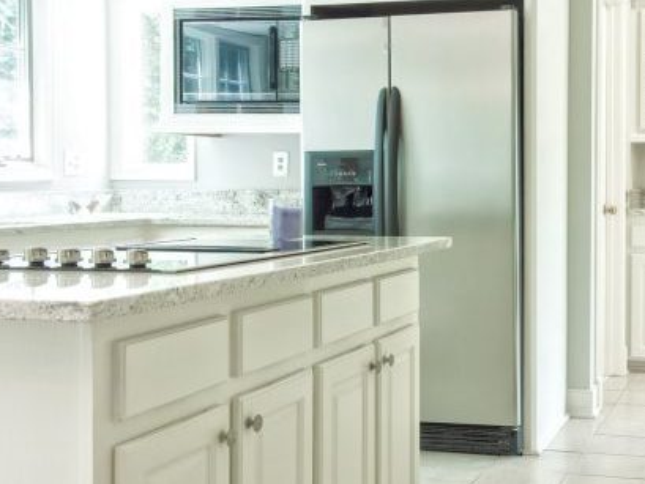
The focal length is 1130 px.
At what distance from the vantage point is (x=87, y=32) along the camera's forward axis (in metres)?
5.86

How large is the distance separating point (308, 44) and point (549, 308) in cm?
143

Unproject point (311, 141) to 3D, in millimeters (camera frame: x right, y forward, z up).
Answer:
(-42, 4472, 399)

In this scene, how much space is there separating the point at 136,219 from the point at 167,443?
3.32m

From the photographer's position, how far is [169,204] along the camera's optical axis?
5.84m

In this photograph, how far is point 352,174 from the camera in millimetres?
4403

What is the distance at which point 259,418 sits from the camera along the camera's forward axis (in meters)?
2.17

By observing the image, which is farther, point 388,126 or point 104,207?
point 104,207

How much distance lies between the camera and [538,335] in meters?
4.30

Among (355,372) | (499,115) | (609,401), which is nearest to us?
(355,372)

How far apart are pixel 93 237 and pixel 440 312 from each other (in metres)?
1.54

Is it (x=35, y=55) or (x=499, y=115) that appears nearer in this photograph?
(x=499, y=115)

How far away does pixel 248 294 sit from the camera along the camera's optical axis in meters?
2.16

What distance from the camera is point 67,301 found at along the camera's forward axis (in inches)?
64.4

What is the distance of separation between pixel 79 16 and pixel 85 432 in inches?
174

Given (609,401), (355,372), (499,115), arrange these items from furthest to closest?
1. (609,401)
2. (499,115)
3. (355,372)

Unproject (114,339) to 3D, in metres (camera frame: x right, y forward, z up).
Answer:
(-0.31, 1.74, -0.15)

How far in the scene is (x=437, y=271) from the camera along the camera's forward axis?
4.26 m

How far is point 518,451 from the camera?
4.26 m

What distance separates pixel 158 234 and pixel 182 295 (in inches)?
138

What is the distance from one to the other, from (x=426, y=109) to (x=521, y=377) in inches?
42.6

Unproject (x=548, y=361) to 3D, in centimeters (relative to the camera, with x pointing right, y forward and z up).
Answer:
(91, 449, -49)

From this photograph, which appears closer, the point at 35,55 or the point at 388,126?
the point at 388,126
